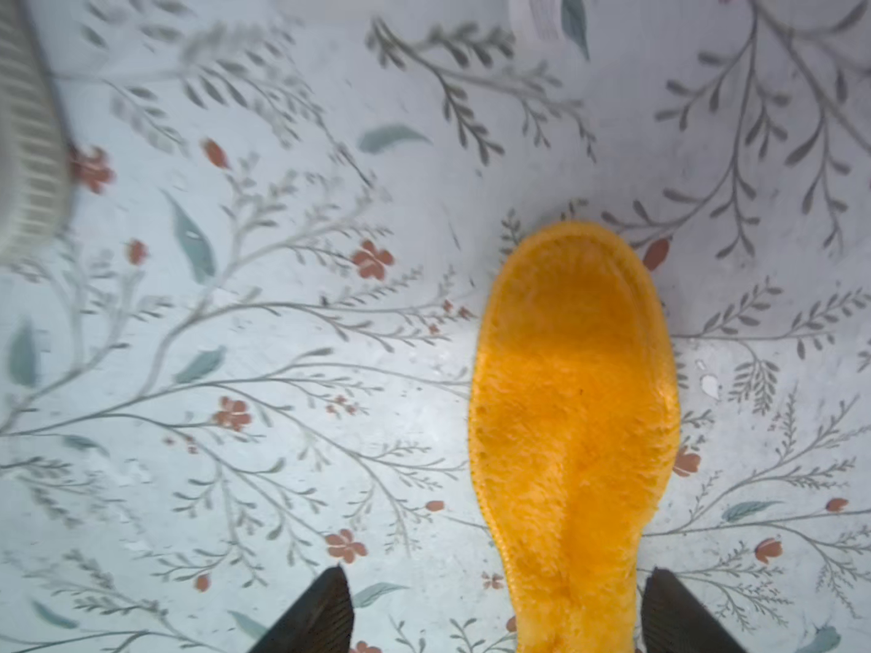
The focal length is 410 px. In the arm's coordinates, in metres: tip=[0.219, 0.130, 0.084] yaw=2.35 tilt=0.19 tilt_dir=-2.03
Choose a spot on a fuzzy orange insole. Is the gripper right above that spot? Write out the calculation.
Fuzzy orange insole: at (573, 405)
Where the gripper would land: (510, 454)
Offset right in the image: about 0.023 m
Offset up in the image: about 0.018 m
Image right, in the arm's axes = (cos(yaw), sin(yaw)) = (cos(2.35), sin(2.35)) = (-0.703, 0.711)
Image up, in the arm's axes = (-sin(yaw), cos(yaw)) = (-0.711, -0.703)
Move = offset right * image right + offset up * image up = 0.023 * (-0.703, 0.711) + 0.018 * (-0.711, -0.703) = (-0.029, 0.004) m
Target = tip + move = (0.219, 0.130) + (-0.029, 0.004) = (0.190, 0.134) m
Length of the move = sqrt((-0.029)^2 + 0.004^2) = 0.029 m
Lined up (within 0.02 m)? 0.029 >= 0.02, so no
